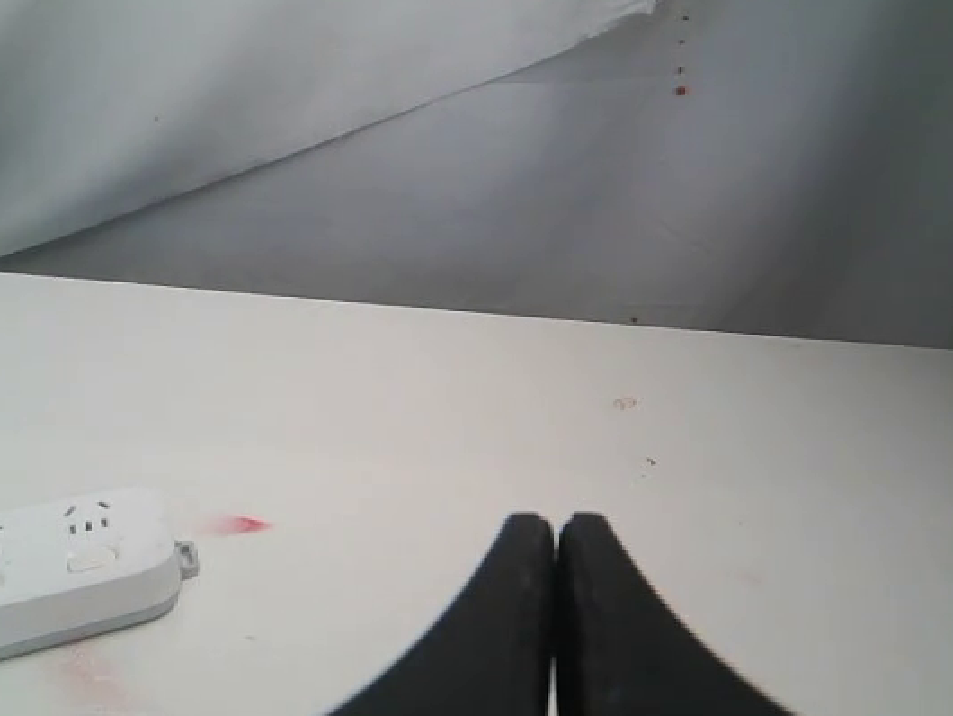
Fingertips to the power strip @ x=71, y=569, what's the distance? Approximately 30.9 centimeters.
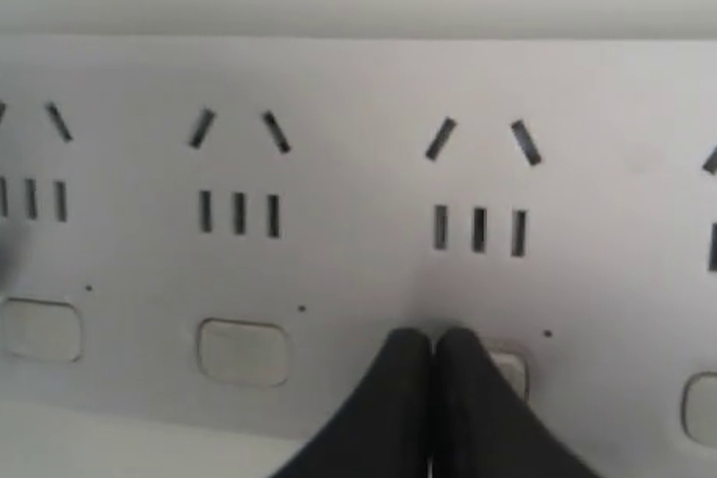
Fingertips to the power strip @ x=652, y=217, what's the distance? Approximately 4.6 centimeters.
